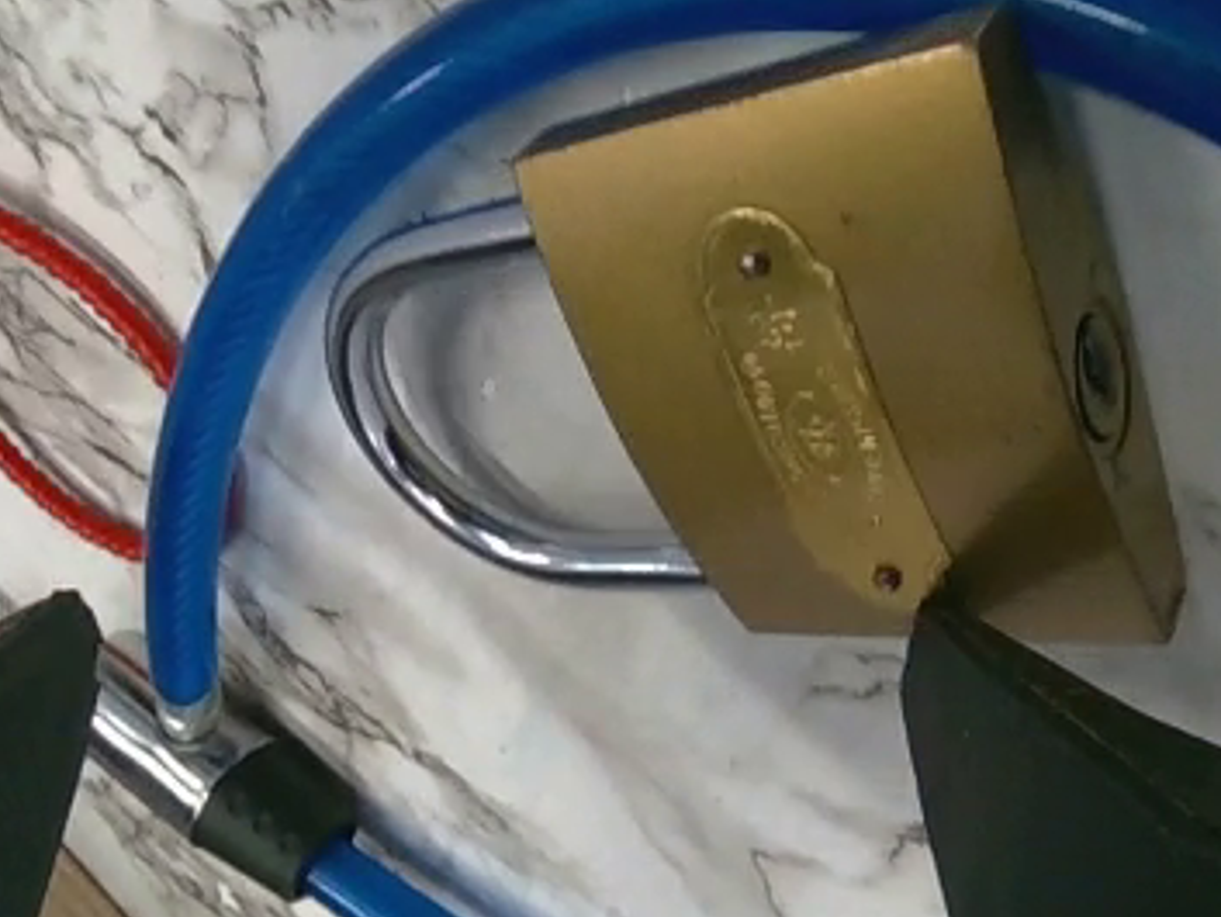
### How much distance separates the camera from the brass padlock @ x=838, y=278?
Close to 4.9 inches.

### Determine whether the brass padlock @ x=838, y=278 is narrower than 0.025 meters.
No

